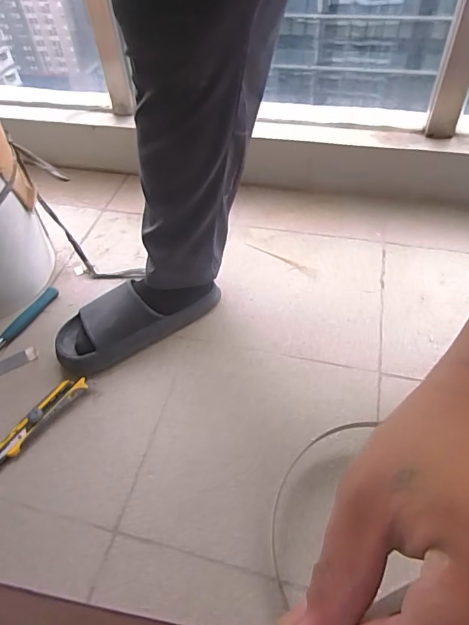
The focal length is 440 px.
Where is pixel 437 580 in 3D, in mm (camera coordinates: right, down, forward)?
(57, 75, 128)

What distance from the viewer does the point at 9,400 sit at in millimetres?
668

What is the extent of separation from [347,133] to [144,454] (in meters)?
0.72

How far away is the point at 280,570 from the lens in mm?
507

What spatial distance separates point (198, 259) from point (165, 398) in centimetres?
21.4

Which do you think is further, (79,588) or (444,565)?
(79,588)

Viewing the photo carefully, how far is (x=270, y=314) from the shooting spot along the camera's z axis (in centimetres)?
75.5

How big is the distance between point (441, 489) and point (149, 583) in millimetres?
477

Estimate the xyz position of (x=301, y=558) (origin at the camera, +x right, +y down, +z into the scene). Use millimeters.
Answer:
(76, 280, 516)

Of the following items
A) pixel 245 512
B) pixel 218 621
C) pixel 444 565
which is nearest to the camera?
pixel 444 565

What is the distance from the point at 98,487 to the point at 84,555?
0.264 ft

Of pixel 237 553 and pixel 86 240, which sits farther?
pixel 86 240

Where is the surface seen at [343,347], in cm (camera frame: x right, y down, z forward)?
(17.3, 5.4, 70.6)

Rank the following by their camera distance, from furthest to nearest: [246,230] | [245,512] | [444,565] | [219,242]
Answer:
1. [246,230]
2. [219,242]
3. [245,512]
4. [444,565]

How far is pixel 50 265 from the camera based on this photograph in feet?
2.70

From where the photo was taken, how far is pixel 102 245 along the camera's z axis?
889mm

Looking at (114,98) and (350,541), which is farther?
(114,98)

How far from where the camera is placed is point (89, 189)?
97.7cm

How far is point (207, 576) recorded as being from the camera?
1.683 ft

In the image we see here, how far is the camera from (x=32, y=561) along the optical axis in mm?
535

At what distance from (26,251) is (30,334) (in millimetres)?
143

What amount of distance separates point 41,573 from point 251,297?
0.49m

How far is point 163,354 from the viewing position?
2.328 feet
